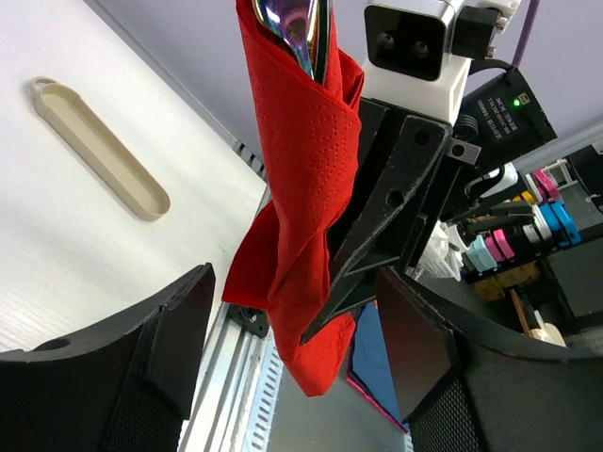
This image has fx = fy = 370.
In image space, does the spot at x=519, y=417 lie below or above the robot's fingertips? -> below
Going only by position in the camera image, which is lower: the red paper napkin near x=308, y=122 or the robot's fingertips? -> the robot's fingertips
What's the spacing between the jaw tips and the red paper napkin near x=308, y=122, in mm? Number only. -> 70
